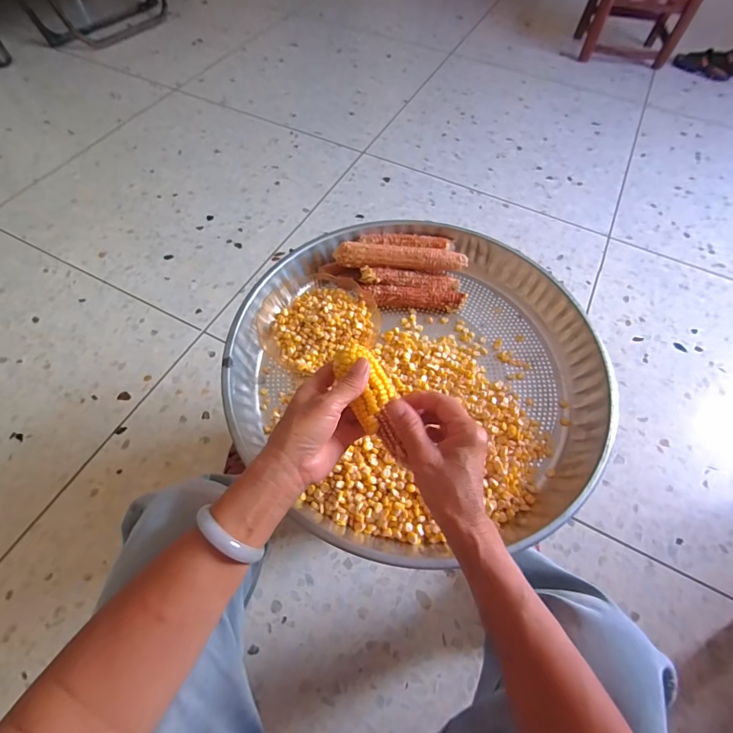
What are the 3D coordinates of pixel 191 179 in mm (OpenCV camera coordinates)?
(-601, -642, 1300)

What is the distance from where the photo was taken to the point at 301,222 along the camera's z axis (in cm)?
120.4

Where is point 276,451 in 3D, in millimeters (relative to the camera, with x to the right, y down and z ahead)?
(-73, 69, 305)

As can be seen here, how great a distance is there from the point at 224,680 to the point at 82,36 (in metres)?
2.524

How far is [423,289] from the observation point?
595 millimetres

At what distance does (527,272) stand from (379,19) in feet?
7.050

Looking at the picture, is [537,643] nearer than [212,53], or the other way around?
[537,643]

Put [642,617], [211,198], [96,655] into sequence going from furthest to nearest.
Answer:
[211,198] > [642,617] > [96,655]

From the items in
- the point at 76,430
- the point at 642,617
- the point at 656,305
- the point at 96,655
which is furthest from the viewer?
the point at 656,305

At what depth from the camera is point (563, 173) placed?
1390 mm

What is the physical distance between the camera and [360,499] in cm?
44.7

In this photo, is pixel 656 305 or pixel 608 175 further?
pixel 608 175

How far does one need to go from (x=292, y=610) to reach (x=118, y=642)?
0.521 m

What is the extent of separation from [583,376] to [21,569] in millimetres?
1057

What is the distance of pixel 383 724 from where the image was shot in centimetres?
63.2

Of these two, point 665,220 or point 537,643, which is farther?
point 665,220

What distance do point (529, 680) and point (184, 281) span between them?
113.3 cm

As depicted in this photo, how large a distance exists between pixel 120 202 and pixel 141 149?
294mm

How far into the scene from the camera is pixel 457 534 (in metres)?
0.295

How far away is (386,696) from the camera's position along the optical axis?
64.8 centimetres

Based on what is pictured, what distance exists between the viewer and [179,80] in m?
1.596

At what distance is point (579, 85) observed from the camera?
1.738 metres

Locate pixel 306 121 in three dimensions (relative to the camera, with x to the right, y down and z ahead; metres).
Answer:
(-0.232, -0.953, 1.477)
